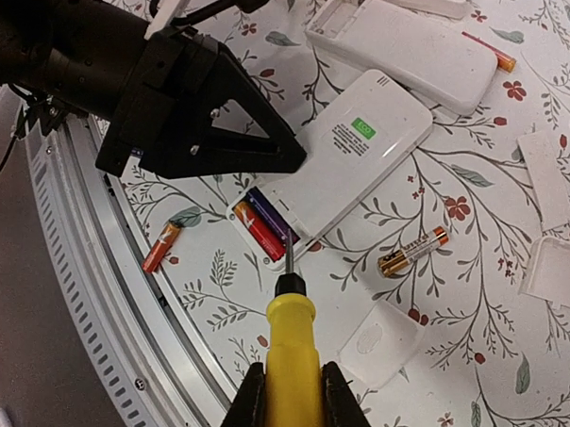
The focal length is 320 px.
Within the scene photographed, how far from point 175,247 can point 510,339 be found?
234 mm

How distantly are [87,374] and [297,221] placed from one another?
250 millimetres

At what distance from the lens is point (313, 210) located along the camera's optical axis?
0.603ft

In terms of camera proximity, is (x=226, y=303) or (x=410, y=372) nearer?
(x=410, y=372)

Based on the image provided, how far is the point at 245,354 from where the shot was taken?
199 mm

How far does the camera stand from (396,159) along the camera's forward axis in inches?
6.94

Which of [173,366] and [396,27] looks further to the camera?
[173,366]

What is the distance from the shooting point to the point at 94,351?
240 millimetres

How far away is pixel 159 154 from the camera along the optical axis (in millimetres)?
145

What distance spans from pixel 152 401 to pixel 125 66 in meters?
0.237

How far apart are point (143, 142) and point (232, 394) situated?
6.80 inches

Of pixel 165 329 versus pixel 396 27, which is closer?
pixel 396 27

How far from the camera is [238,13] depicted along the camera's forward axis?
248mm

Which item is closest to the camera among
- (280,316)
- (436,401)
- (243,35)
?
(280,316)

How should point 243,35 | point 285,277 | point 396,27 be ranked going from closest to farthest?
point 285,277, point 396,27, point 243,35

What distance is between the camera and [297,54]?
222mm

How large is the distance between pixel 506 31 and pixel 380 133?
140 millimetres

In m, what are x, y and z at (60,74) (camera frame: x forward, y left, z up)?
(0.114, 0.104, 0.063)

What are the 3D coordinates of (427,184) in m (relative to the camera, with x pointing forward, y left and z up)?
(0.180, -0.086, 0.017)

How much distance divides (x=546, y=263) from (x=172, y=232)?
249mm

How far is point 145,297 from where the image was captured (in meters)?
0.230

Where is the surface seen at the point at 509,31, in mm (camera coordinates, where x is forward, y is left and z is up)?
(173, -167, 136)

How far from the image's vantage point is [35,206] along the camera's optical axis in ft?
0.984
